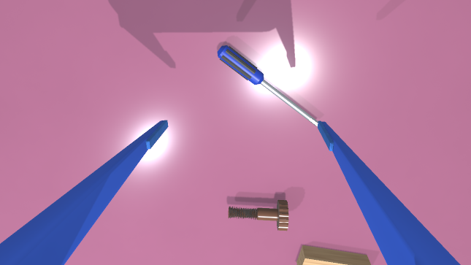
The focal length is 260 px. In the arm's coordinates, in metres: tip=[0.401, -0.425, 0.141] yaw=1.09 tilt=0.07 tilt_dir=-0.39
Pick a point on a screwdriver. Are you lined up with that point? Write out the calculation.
Screwdriver: at (255, 77)
Spot straight below the gripper: (246, 86)
Offset right in the picture ≈ 0.008 m
Offset up in the picture ≈ 0.012 m
Picture right, in the arm's axes = (cos(yaw), sin(yaw)) = (cos(1.09), sin(1.09)) = (0.462, 0.887)
Picture up, in the arm's axes = (-sin(yaw), cos(yaw)) = (-0.887, 0.462)
Move = offset right · picture right + offset up · picture up = 0.008 · (0.462, 0.887) + 0.012 · (-0.887, 0.462) = (-0.007, 0.013) m
Goal = tip + move = (0.401, -0.425) + (-0.007, 0.013) = (0.394, -0.412) m
Distance to move = √((-0.007)² + 0.013²) = 0.015 m
Lined up (within 0.02 m)? 0.015 < 0.02, so yes
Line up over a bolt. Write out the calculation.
Bolt: at (265, 214)
Spot straight below the gripper: (246, 86)
Offset right in the picture ≈ 0.018 m
Offset up in the picture ≈ -0.129 m
Picture right, in the arm's axes = (cos(yaw), sin(yaw)) = (cos(1.09), sin(1.09)) = (0.462, 0.887)
Picture up, in the arm's axes = (-sin(yaw), cos(yaw)) = (-0.887, 0.462)
Move = offset right · picture right + offset up · picture up = 0.018 · (0.462, 0.887) + (-0.129) · (-0.887, 0.462) = (0.123, -0.044) m
Goal = tip + move = (0.401, -0.425) + (0.123, -0.044) = (0.524, -0.469) m
Distance to move = √(0.123² + (-0.044)²) = 0.131 m
Lined up before the move (within 0.02 m)? 0.131 ≥ 0.02, so no
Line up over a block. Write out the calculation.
Block: at (331, 262)
Spot straight below the gripper: (246, 86)
Offset right in the picture ≈ 0.092 m
Offset up in the picture ≈ -0.199 m
Picture right, in the arm's axes = (cos(yaw), sin(yaw)) = (cos(1.09), sin(1.09)) = (0.462, 0.887)
Picture up, in the arm's axes = (-sin(yaw), cos(yaw)) = (-0.887, 0.462)
Move = offset right · picture right + offset up · picture up = 0.092 · (0.462, 0.887) + (-0.199) · (-0.887, 0.462) = (0.219, -0.010) m
Goal = tip + move = (0.401, -0.425) + (0.219, -0.010) = (0.620, -0.435) m
Distance to move = √(0.219² + (-0.010)²) = 0.219 m
Lined up before the move (within 0.02 m)? 0.219 ≥ 0.02, so no
